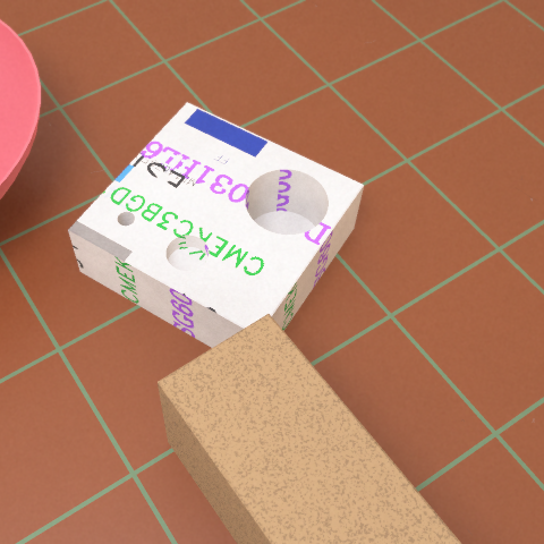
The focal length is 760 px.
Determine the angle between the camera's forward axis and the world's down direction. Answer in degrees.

33 degrees

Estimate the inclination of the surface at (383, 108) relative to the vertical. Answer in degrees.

90 degrees

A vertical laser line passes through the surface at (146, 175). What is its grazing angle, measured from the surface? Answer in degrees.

90 degrees

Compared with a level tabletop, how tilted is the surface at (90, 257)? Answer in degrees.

90 degrees

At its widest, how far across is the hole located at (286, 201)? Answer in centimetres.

3 centimeters

